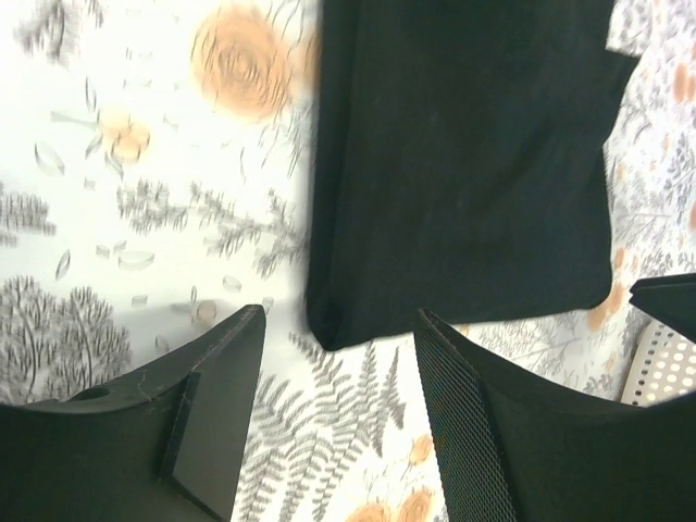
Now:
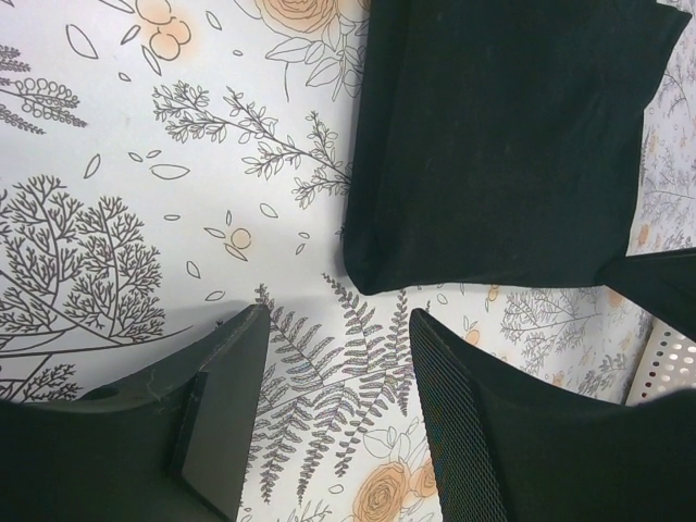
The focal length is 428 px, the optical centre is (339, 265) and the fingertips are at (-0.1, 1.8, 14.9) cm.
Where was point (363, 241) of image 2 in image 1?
[323, 303]
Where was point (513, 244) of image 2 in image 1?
[473, 293]
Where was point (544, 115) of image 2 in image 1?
[500, 164]
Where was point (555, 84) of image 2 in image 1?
[509, 134]
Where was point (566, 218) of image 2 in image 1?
[531, 255]
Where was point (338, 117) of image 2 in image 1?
[295, 190]
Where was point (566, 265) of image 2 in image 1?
[536, 299]
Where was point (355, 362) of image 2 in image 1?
[326, 412]
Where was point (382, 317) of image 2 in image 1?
[350, 367]
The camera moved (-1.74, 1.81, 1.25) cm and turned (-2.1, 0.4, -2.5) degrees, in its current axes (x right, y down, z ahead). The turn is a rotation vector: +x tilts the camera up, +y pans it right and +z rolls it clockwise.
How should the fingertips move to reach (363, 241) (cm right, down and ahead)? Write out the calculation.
In image 1: (323, 303)
Lens distortion: small
Corrected for the turn = (323, 303) rotated by (2.1, -0.4, 2.5) degrees = (319, 286)
Shift in y = 286 - 241 = 45 px
Pixels from centre = 286 - 265 = 21 px
Depth = (focal length · move down - pixels from centre · move ahead) / shift = (428 · 1.81 - 21 · 1.25) / 45 = (774.68 - 26.25) / 45 = 748.43 / 45 = 16.6 cm
Right of the camera = (x - centre x) · depth / focal length = (363 - 339) · 16.6 / 428 = 0.9 cm
Down from the camera = (y - centre y) · depth / focal length = (241 - 265) · 16.6 / 428 = -0.9 cm
From the fingertips = (right, down, depth) - fingertips = (0.9, -0.9, 16.6) - (-0.1, 1.8, 14.9) = (1.0, -2.7, 1.7) cm
Would the fingertips close on that exact spot? no
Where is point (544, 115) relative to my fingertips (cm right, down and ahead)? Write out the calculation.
In image 1: (500, 164)
Lens distortion: small
Corrected for the turn = (500, 164) rotated by (2.1, -0.4, 2.5) degrees = (503, 155)
Shift in x = 503 - 544 = -41 px
Pixels from centre = 503 - 339 = 164 px
Depth = (focal length · move right - pixels from centre · move ahead) / shift = (428 · (-1.74) - 164 · 1.25) / (-41) = (-744.72 - 205) / (-41) = -949.72 / (-41) = 23.2 cm
Right of the camera = (x - centre x) · depth / focal length = (544 - 339) · 23.2 / 428 = 11.1 cm
Down from the camera = (y - centre y) · depth / focal length = (115 - 265) · 23.2 / 428 = -8.1 cm
From the fingertips = (right, down, depth) - fingertips = (11.1, -8.1, 23.2) - (-0.1, 1.8, 14.9) = (11.2, -9.9, 8.3) cm
Would the fingertips close on that exact spot? no
